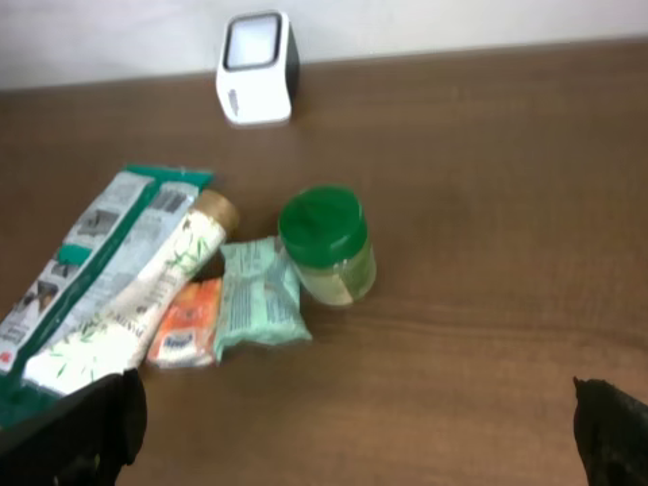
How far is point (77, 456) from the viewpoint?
0.08m

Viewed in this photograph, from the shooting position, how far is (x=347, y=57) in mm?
635

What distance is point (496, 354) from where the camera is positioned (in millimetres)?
326

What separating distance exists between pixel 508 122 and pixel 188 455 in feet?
1.48

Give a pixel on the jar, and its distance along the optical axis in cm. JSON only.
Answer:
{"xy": [326, 243], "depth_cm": 31.8}

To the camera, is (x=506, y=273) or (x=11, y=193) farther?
(x=11, y=193)

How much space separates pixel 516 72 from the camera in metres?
0.53

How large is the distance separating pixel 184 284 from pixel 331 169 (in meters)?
0.20

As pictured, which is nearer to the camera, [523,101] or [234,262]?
[234,262]

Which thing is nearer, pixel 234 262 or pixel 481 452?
pixel 481 452

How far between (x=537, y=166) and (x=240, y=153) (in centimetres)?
34.2

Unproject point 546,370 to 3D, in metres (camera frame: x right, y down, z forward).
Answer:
(0.163, 0.093, 0.310)

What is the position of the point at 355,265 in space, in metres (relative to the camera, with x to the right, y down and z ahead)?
(0.025, 0.017, 0.341)

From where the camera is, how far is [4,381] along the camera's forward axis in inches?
15.85

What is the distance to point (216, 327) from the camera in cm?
36.8

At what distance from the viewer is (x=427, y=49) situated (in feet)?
1.97

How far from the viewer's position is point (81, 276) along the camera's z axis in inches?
17.83

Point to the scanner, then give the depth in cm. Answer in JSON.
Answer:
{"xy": [254, 68], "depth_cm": 53.8}

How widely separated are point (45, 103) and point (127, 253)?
45.6 centimetres
